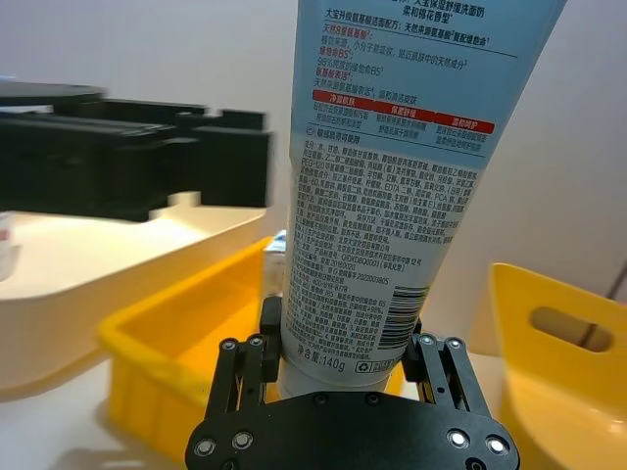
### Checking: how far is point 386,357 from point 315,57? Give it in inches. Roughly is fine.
It's about 4 inches.

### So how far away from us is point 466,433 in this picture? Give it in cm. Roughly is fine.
11 centimetres from the camera.

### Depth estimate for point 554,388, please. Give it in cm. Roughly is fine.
Close to 41 centimetres.

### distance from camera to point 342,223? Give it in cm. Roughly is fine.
It's 11 centimetres away.

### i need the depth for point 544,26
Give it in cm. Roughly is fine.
I'd estimate 8 centimetres.

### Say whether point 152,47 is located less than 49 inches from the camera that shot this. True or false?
true

